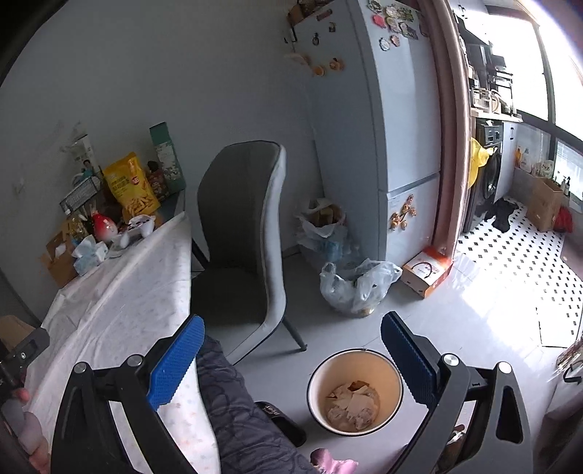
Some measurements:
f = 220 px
Input: Report the depth difference of the box at pixel [426, 272] with respect to the round trash bin at pixel [356, 391]. Roughly is fine. Answer in a sentence.
Output: Relative to the camera, the box at pixel [426, 272] is deeper than the round trash bin at pixel [356, 391] by 428 mm.
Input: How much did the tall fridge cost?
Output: The photo doesn't show what the fridge cost, so I can't tell.
Input: Who's closer to the camera, the table at pixel [120, 291] or the fridge at pixel [383, 109]? Answer in a sentence.
Output: Out of the table at pixel [120, 291] and the fridge at pixel [383, 109], closest to the camera is the table.
Input: Estimate the true distance between the fridge at pixel [383, 109] and the table at pixel [120, 291]. Roughly is fine. Answer in a sentence.
Output: In the real scene, the fridge at pixel [383, 109] and the table at pixel [120, 291] are separated by 973 mm, point to point.
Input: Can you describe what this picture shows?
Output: A gripper with blue-padded fingers is seen over a kitchen floor, with a long white table, a dark chair, a fridge, plastic bags and a round bin in view, and a brighter area with a patterned floor beyond.
Input: Check: the surface at [417, 359] nearer than 42 mm to camera? Answer yes or no.
Output: No.
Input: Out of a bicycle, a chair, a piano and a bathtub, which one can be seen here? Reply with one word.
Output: Chair
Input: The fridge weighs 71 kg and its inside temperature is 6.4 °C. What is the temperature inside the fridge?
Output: The temperature inside the fridge is 6.4 °C.
